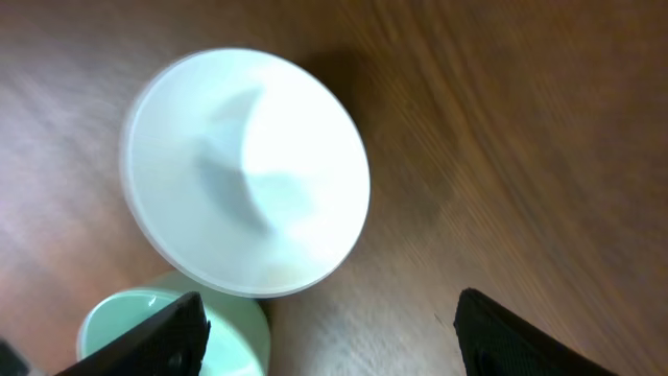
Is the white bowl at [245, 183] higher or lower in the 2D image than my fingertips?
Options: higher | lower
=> higher
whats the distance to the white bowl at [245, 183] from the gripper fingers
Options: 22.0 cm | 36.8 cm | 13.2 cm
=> 13.2 cm
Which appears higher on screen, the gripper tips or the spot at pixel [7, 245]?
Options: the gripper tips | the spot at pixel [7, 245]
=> the spot at pixel [7, 245]
